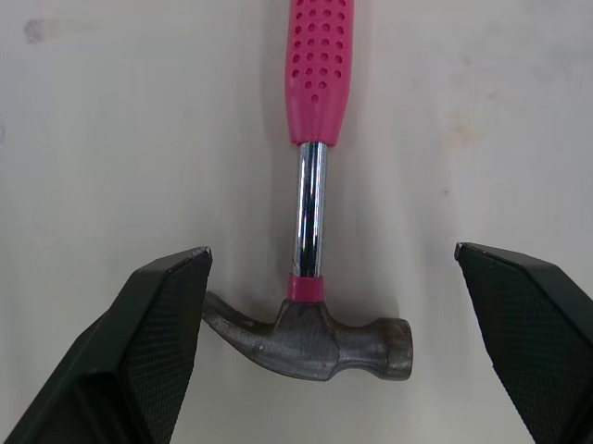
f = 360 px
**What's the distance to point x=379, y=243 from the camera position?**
The camera is 12.8 centimetres from point x=379, y=243.

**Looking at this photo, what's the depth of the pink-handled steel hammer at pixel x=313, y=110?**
Its depth is about 12.1 centimetres.

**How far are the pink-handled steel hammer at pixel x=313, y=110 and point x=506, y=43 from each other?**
Approximately 7.6 centimetres.

